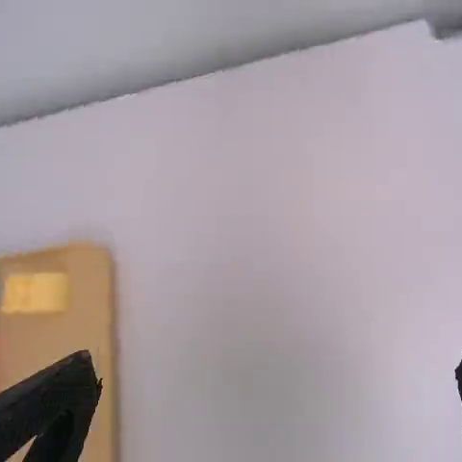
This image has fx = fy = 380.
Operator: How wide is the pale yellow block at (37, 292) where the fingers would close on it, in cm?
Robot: 3.5
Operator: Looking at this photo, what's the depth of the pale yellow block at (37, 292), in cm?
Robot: 31.7
